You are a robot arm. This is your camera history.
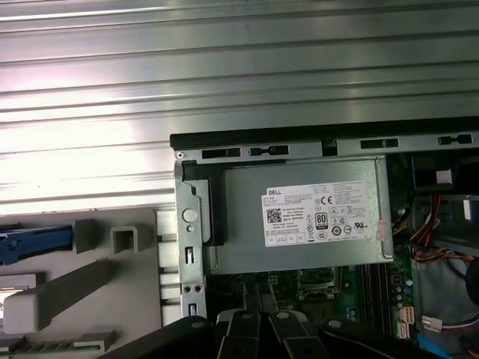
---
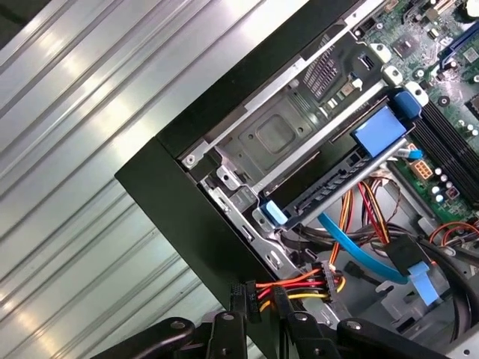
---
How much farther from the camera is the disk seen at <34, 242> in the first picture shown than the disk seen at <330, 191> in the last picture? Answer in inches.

2.9

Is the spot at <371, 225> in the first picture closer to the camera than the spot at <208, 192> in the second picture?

no

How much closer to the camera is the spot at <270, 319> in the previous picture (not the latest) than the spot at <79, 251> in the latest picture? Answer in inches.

10.0

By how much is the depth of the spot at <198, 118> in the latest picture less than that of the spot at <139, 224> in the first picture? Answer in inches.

7.7

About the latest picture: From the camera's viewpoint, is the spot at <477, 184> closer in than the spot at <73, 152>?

yes

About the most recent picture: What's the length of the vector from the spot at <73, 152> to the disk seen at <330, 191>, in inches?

12.5

